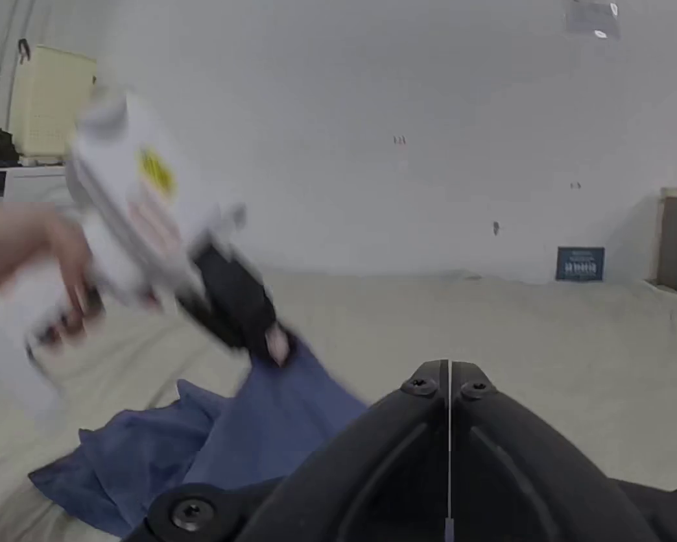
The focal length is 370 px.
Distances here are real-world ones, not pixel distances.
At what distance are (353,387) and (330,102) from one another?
38.57 inches

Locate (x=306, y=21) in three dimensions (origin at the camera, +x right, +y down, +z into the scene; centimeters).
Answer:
(-17.3, -88.6, 115.3)

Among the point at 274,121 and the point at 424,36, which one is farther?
the point at 274,121

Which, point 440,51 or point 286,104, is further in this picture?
point 286,104

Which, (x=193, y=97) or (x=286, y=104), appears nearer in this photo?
(x=286, y=104)

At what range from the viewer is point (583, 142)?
37.94 inches

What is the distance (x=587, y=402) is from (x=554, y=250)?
2.570 feet

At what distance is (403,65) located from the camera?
1.090m

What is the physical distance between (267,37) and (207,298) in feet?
4.268

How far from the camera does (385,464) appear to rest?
71mm

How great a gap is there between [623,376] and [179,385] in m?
0.708

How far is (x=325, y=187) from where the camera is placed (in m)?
1.266

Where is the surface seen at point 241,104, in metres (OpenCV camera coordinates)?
(-0.399, -0.603, 1.300)

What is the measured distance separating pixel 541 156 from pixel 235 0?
1.351 metres

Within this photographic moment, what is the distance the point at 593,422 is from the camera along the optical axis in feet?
1.304

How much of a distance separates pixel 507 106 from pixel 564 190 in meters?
0.345

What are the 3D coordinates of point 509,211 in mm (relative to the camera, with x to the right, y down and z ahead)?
(553, -187, 1096)

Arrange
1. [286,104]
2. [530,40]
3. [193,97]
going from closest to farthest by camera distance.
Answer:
1. [530,40]
2. [286,104]
3. [193,97]

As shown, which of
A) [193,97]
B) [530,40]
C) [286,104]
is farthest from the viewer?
[193,97]

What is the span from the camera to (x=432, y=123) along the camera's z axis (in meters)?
1.106

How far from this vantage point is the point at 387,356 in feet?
2.178

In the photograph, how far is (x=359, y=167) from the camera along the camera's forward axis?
121.4cm

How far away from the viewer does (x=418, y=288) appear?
3.453ft
